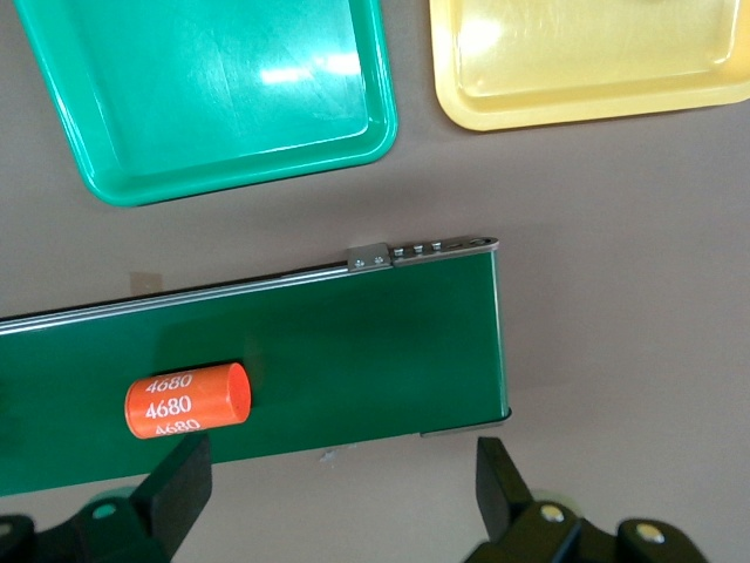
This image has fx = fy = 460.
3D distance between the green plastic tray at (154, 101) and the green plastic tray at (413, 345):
28.4 cm
